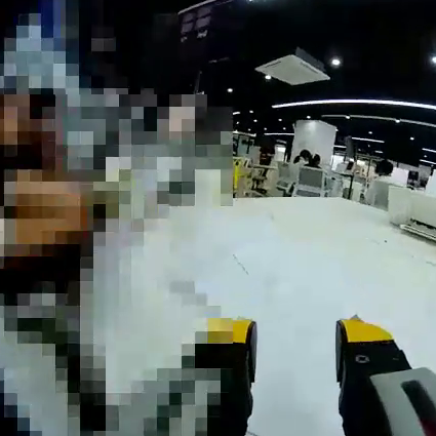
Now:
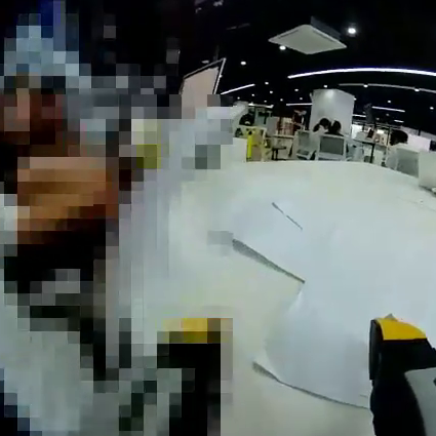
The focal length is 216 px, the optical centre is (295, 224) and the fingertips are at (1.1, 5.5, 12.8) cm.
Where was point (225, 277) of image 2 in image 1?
[182, 324]
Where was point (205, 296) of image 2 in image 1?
[167, 345]
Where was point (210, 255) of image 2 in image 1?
[172, 304]
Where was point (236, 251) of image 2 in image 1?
[195, 300]
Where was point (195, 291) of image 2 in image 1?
[158, 340]
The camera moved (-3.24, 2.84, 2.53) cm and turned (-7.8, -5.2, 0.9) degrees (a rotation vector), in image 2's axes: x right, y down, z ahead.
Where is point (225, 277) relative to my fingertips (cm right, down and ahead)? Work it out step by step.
Same point in image 1: (182, 324)
Lens distortion: too large to triangulate
Estimated depth ≈ 16.4 cm
Right of the camera ≈ -5.7 cm
Down from the camera ≈ 4.3 cm
From the fingertips = (right, down, depth) − fingertips = (-5.7, 4.3, 16.4) − (1.1, 5.5, 12.8) = (-6.8, -1.2, 3.6) cm
If I closed now, would that point be between the fingertips? no
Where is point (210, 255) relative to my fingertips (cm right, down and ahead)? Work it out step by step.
Same point in image 1: (172, 304)
Lens distortion: too large to triangulate
Estimated depth ≈ 18.8 cm
Right of the camera ≈ -7.8 cm
Down from the camera ≈ 3.0 cm
From the fingertips = (right, down, depth) − fingertips = (-7.8, 3.0, 18.8) − (1.1, 5.5, 12.8) = (-8.9, -2.5, 6.0) cm
If I closed now, would that point be between the fingertips? no
